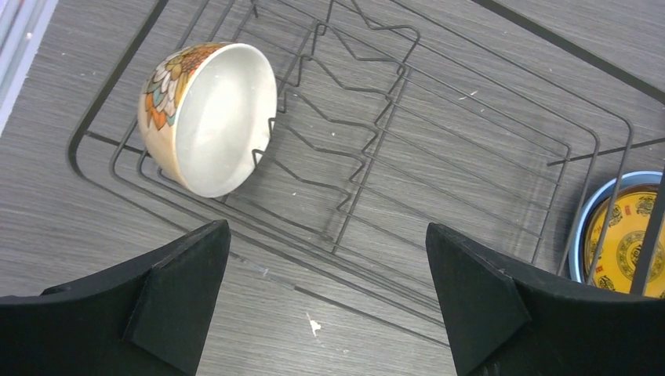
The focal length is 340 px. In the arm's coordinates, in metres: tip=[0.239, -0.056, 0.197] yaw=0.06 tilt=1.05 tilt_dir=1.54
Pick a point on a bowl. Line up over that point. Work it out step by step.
Bowl: pixel (208, 92)
Spot straight below the gripper: (297, 239)
Error right in the picture ~ -0.072 m
Error up in the picture ~ 0.103 m
Picture right, in the arm's axes = (cos(yaw), sin(yaw)) = (cos(0.06), sin(0.06)) = (0.998, 0.060)
Picture up, in the arm's axes = (-sin(yaw), cos(yaw)) = (-0.060, 0.998)
Move = error right * picture right + error up * picture up = -0.072 * (0.998, 0.060) + 0.103 * (-0.060, 0.998) = (-0.078, 0.098) m
Target = tip + move = (0.239, -0.056) + (-0.078, 0.098) = (0.161, 0.042) m
Distance to move = sqrt((-0.078)**2 + 0.098**2) = 0.125 m
Already lined up (within 0.02 m)? 0.125 >= 0.02, so no
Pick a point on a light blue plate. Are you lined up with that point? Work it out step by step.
Light blue plate: pixel (636, 178)
Spot straight below the gripper: (297, 239)
Error right in the picture ~ 0.354 m
Error up in the picture ~ 0.065 m
Picture right, in the arm's axes = (cos(yaw), sin(yaw)) = (cos(0.06), sin(0.06)) = (0.998, 0.060)
Picture up, in the arm's axes = (-sin(yaw), cos(yaw)) = (-0.060, 0.998)
Move = error right * picture right + error up * picture up = 0.354 * (0.998, 0.060) + 0.065 * (-0.060, 0.998) = (0.349, 0.086) m
Target = tip + move = (0.239, -0.056) + (0.349, 0.086) = (0.588, 0.030) m
Distance to move = sqrt(0.349**2 + 0.086**2) = 0.359 m
Lined up (within 0.02 m)? 0.359 >= 0.02, so no
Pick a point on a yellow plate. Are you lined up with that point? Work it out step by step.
Yellow plate: pixel (634, 205)
Spot straight below the gripper: (297, 239)
Error right in the picture ~ 0.355 m
Error up in the picture ~ 0.037 m
Picture right, in the arm's axes = (cos(yaw), sin(yaw)) = (cos(0.06), sin(0.06)) = (0.998, 0.060)
Picture up, in the arm's axes = (-sin(yaw), cos(yaw)) = (-0.060, 0.998)
Move = error right * picture right + error up * picture up = 0.355 * (0.998, 0.060) + 0.037 * (-0.060, 0.998) = (0.352, 0.058) m
Target = tip + move = (0.239, -0.056) + (0.352, 0.058) = (0.591, 0.002) m
Distance to move = sqrt(0.352**2 + 0.058**2) = 0.357 m
Lined up (within 0.02 m)? 0.357 >= 0.02, so no
